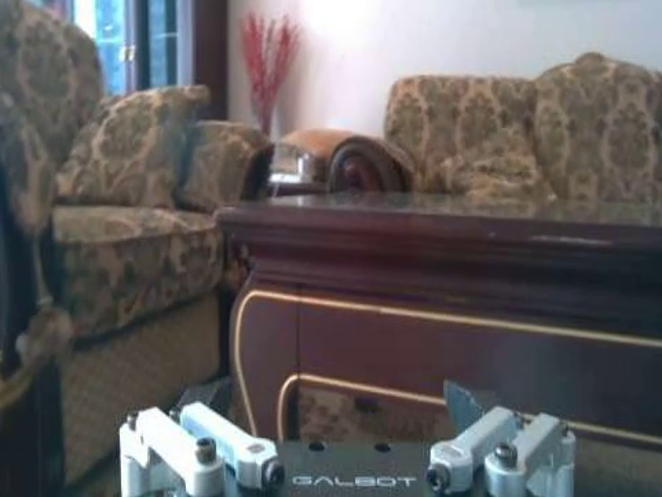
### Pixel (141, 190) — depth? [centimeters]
131.0 centimeters

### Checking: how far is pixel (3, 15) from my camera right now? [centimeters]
128.7 centimeters

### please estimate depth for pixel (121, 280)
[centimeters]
93.7 centimeters

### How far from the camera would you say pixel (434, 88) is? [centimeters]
228.6 centimeters

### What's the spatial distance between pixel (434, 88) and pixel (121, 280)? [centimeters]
178.8 centimeters

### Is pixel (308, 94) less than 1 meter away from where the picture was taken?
no

